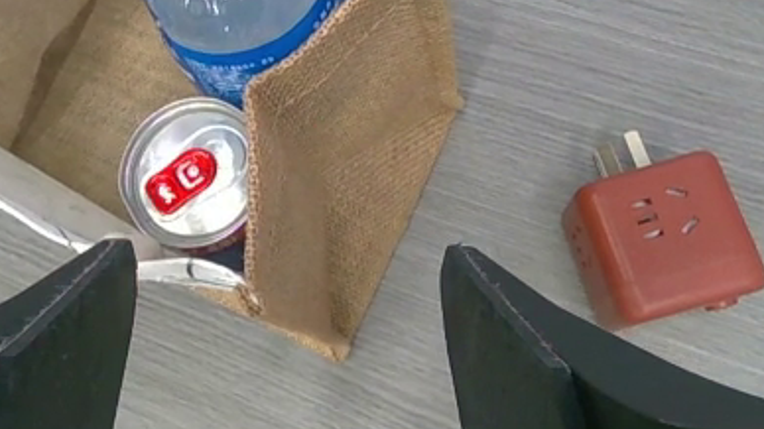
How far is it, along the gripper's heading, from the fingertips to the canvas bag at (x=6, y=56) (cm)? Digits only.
18.0
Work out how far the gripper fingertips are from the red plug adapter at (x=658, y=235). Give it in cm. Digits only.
20.1
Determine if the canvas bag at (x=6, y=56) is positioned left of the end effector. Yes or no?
yes
